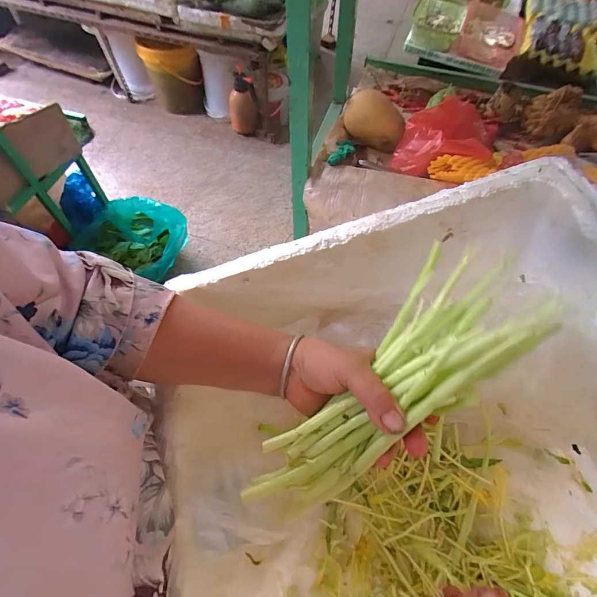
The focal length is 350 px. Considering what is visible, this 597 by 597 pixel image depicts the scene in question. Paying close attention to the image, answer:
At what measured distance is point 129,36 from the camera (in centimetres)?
157.7

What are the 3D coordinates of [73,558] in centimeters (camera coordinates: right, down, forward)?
(-10.5, 12.2, 16.4)

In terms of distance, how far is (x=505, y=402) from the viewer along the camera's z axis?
386 millimetres

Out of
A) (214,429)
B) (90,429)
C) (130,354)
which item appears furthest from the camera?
(214,429)

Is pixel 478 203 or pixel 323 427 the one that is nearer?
pixel 323 427

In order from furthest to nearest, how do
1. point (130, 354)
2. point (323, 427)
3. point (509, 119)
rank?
point (509, 119) → point (130, 354) → point (323, 427)

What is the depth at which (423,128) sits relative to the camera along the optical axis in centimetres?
51.7

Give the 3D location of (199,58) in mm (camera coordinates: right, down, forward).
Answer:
(-460, -1118, 1628)

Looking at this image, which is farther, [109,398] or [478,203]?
[478,203]

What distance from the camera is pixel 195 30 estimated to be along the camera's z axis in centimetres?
147.3

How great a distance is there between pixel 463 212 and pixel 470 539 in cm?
33.9

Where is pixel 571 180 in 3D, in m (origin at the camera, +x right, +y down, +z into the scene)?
(0.231, -0.100, 0.295)

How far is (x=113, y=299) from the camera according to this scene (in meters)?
0.289

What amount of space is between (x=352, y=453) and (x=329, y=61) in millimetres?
2704

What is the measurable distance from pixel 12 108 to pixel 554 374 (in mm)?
1561

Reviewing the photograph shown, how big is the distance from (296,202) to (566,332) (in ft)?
1.333

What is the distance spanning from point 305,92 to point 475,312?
1.015 ft

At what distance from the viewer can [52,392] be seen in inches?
7.56

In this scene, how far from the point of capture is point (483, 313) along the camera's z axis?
257 millimetres

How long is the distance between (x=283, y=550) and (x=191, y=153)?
1821 mm

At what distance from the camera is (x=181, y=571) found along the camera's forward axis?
25.9cm

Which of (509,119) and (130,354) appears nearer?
(130,354)

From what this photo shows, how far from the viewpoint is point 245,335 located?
0.995 feet
